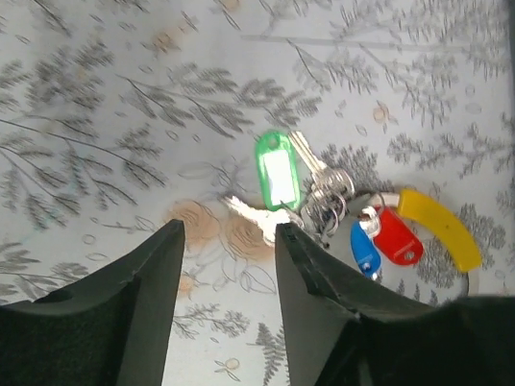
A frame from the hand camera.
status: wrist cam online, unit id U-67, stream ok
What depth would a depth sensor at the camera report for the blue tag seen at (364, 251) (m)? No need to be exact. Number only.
0.23
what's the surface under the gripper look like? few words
white with a leafy floral print
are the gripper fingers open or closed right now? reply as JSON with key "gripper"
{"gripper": "open"}
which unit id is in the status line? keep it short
U-67
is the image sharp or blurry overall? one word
Blurry
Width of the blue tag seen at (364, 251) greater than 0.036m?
No
